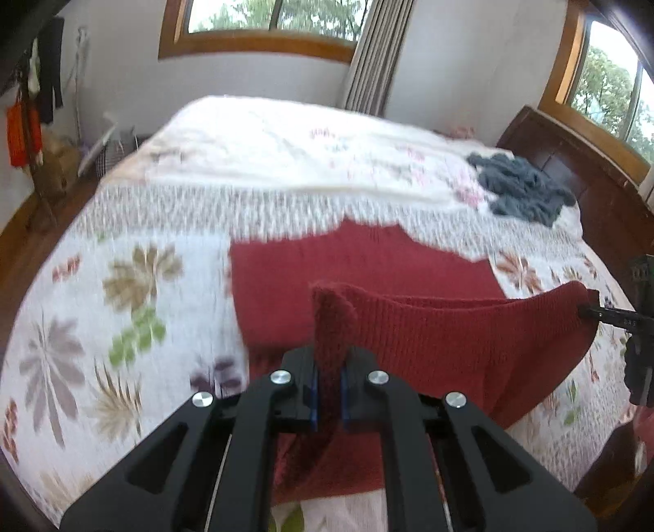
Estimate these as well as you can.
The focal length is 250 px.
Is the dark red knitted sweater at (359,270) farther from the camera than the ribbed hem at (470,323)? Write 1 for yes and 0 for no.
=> 1
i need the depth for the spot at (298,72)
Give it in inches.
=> That's 53.5 inches.
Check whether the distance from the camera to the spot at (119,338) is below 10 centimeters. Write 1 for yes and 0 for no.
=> 0
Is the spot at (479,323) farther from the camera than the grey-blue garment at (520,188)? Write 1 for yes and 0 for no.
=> 0
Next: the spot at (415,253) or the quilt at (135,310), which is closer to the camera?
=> The closer one is the quilt at (135,310).
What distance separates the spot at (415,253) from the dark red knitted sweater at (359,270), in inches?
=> Looks like 5.6 inches.
